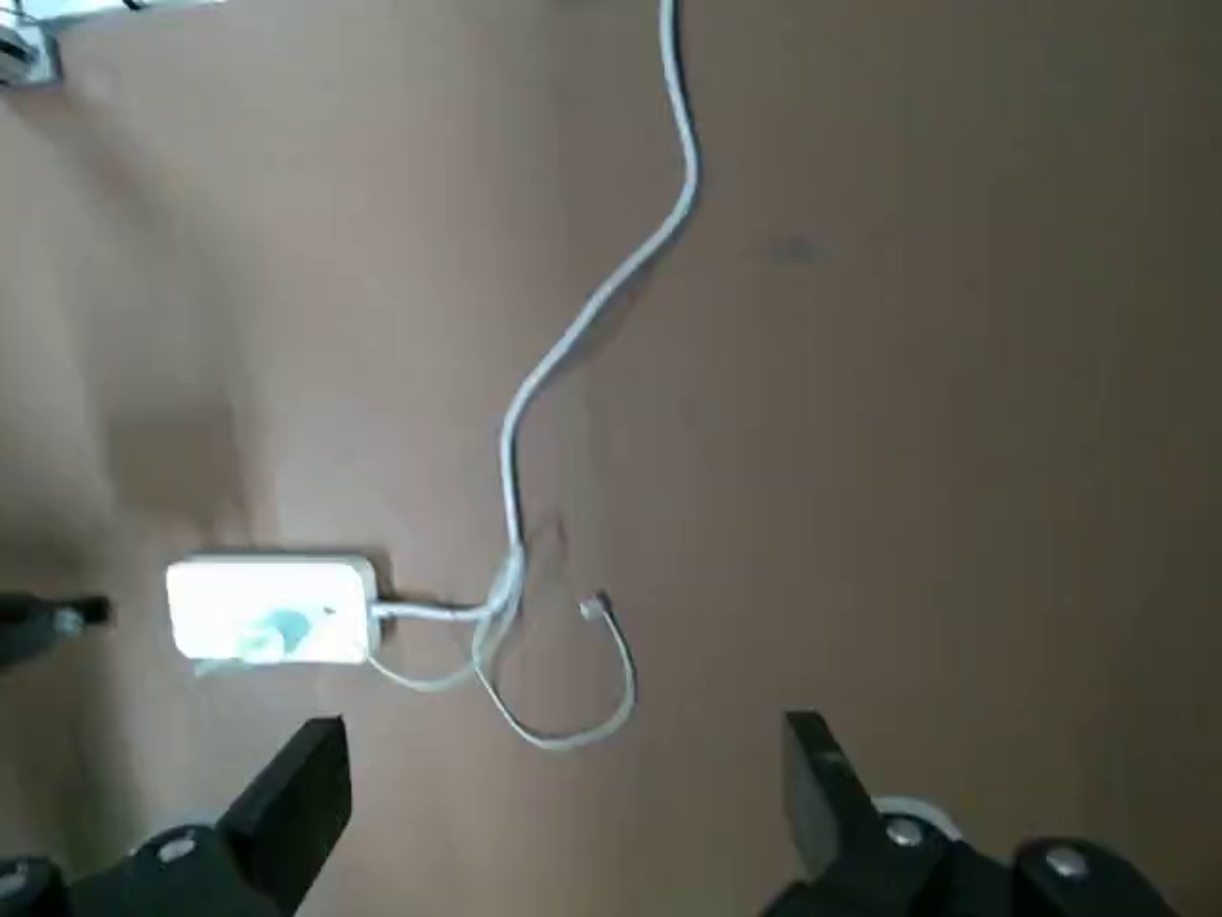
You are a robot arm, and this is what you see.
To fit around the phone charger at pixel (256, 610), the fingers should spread 97 mm.
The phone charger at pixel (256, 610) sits 641 mm from the camera.
